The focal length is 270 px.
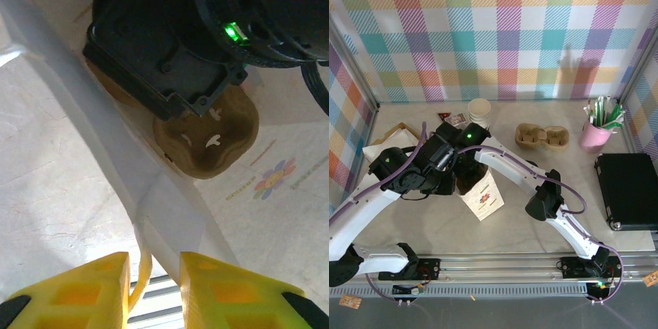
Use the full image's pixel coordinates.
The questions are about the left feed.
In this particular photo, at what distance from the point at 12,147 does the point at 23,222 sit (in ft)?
0.318

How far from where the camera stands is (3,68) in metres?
0.318

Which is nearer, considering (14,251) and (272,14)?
(272,14)

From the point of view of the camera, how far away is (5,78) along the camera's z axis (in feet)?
1.046

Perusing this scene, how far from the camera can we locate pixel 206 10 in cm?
8.0

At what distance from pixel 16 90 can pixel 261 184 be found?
1.090 feet

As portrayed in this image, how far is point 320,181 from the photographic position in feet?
1.190

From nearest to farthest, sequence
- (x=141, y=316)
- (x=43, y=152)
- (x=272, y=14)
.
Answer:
1. (x=272, y=14)
2. (x=43, y=152)
3. (x=141, y=316)

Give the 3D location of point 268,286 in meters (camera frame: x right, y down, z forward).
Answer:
(0.026, 0.031, 0.068)

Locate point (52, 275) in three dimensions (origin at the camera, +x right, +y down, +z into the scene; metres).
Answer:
(-0.144, 0.143, 0.339)

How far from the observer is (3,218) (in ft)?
1.073

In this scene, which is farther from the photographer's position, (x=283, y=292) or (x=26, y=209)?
(x=26, y=209)

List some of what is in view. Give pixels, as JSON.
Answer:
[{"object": "brown moulded-pulp cup carrier", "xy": [208, 138]}]

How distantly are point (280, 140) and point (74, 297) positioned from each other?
0.332 m

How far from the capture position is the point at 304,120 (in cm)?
34.4

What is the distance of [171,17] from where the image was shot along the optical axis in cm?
10.8

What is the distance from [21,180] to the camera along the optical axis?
32.8cm

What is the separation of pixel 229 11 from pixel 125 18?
50 millimetres
